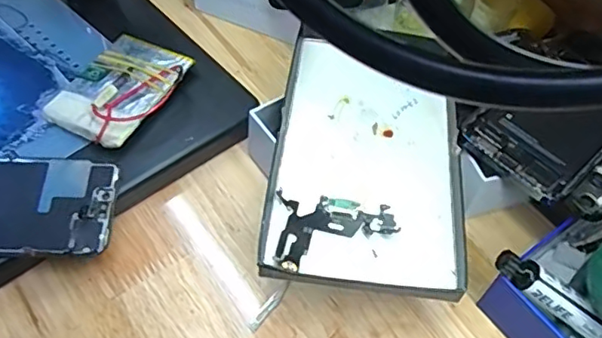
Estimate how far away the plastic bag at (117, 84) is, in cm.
40.1
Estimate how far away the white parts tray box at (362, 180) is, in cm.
35.2
